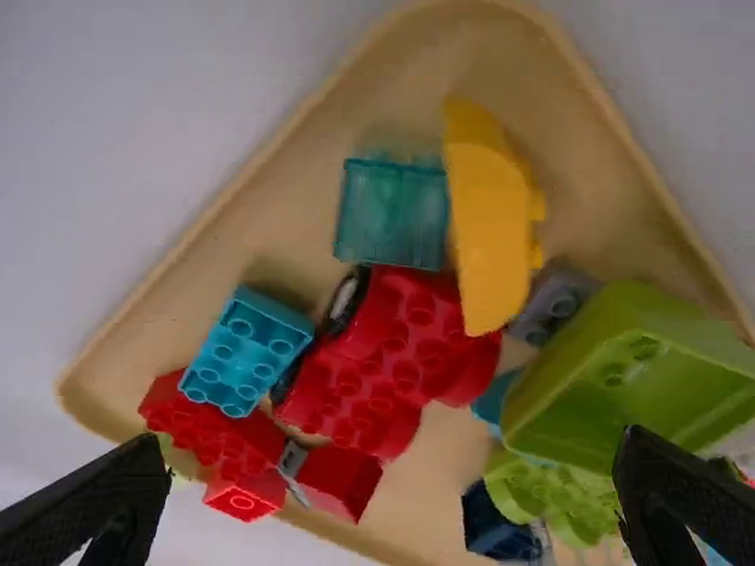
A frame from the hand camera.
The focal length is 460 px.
Imagine showing someone this image flipped left-to-right; which object would they see farther right, the red wheeled block vehicle or the lime-green box-shaped block seen at (632, 377)?
the red wheeled block vehicle
To set a block down between the translucent teal block seen at (392, 214) and the lime-green box-shaped block seen at (632, 377) in the image, which side of the translucent teal block seen at (392, 214) should it go on, right or left?
right
If paper is unrolled rightward across the image from beyond both, which of the light-blue studded brick seen at (245, 350) or the translucent teal block seen at (392, 214) vanishes under it second?
the translucent teal block
If the light-blue studded brick seen at (245, 350) were in the middle of the frame, which direction, right or left, would the camera turn to put the red wheeled block vehicle there instead?
right
